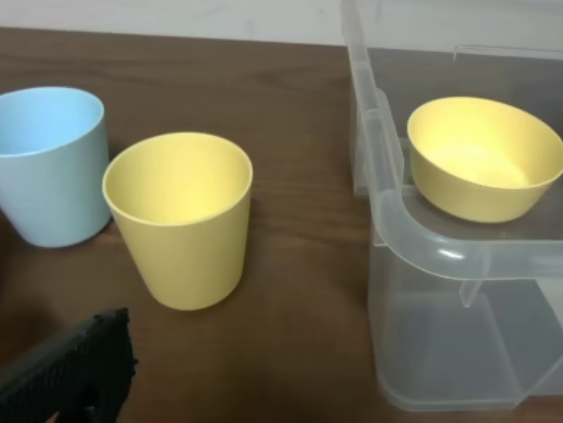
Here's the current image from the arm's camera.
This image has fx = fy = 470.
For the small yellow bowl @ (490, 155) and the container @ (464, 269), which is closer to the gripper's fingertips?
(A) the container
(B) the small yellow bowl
A
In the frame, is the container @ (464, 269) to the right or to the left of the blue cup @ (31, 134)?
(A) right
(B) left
A
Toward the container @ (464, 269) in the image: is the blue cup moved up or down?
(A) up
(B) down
B
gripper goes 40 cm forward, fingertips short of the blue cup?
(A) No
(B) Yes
A
